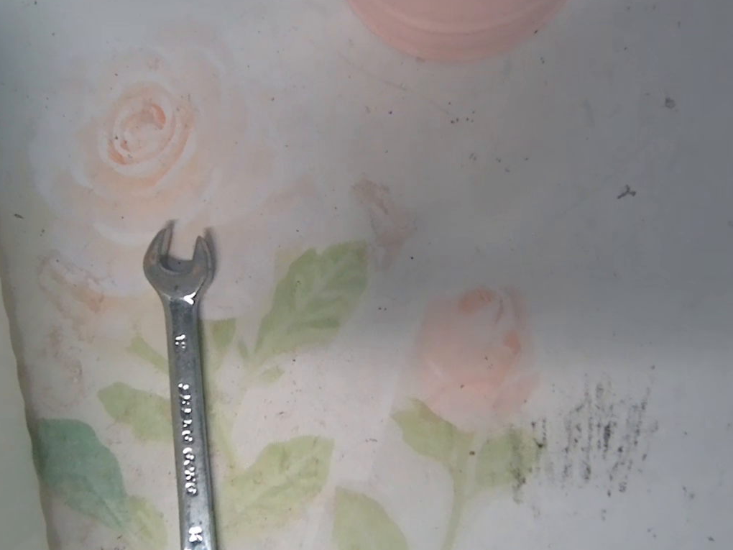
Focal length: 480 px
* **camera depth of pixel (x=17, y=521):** 0.161m
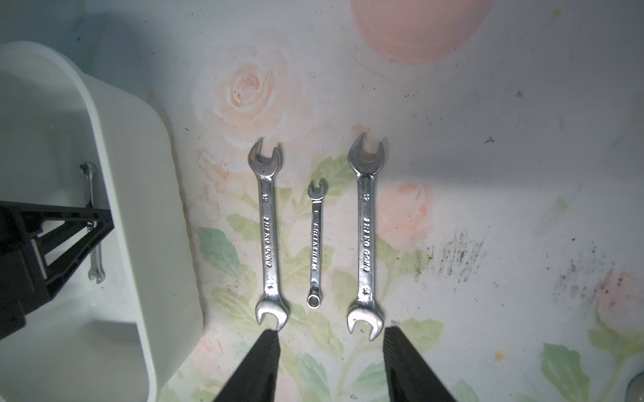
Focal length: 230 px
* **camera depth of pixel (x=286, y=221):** 0.190m
